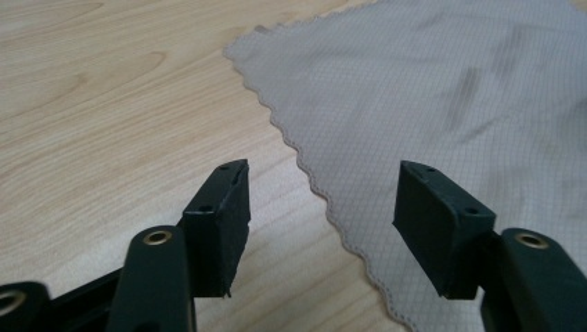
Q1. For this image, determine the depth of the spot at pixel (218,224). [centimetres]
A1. 6.9 cm from the camera.

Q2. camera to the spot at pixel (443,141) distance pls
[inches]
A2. 5.9 in or so.

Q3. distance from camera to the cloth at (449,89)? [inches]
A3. Estimated at 6.7 in.

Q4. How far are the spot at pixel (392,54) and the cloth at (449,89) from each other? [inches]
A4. approx 1.5 in

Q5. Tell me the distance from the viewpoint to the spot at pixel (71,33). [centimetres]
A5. It's 17.4 cm away.

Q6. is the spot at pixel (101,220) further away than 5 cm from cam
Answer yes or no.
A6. Yes.

